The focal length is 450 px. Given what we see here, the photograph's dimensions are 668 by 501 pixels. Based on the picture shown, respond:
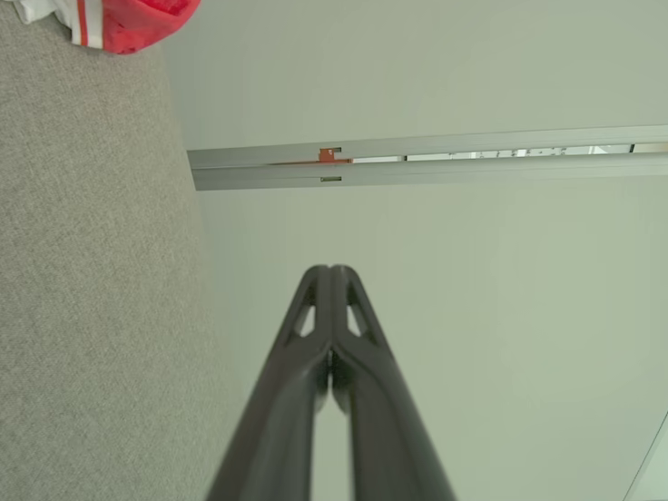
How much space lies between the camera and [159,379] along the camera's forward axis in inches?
12.39

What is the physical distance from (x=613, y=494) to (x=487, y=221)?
0.868 meters

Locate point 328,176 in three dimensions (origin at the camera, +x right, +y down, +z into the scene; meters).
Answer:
(-0.009, -0.125, 0.743)

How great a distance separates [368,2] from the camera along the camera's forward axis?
24.32 inches

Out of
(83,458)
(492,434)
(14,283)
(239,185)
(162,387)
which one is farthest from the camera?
(492,434)

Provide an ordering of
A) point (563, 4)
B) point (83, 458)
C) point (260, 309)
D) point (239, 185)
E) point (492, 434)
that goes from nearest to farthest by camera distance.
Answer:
1. point (83, 458)
2. point (563, 4)
3. point (239, 185)
4. point (260, 309)
5. point (492, 434)

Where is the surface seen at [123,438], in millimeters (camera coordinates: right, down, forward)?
(-130, 117, 265)

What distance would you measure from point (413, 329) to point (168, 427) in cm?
63.4

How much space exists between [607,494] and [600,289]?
25.47 inches

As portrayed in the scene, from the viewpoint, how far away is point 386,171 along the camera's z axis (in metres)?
0.736

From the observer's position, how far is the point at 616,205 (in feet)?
2.444

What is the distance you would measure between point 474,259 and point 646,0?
441mm

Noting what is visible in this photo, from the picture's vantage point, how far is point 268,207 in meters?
0.774

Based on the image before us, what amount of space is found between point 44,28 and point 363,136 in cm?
53.9

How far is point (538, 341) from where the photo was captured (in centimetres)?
89.6

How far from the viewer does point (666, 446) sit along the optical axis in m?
1.016

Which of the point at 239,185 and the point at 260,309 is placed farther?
the point at 260,309

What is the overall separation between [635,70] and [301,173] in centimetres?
51.0

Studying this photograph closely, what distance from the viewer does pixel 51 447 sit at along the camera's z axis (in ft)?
0.670

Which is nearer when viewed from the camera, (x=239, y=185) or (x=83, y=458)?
(x=83, y=458)

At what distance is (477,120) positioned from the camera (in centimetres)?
68.9

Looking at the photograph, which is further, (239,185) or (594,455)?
(594,455)

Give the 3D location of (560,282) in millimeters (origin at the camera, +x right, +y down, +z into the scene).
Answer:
(416, 59, 825)
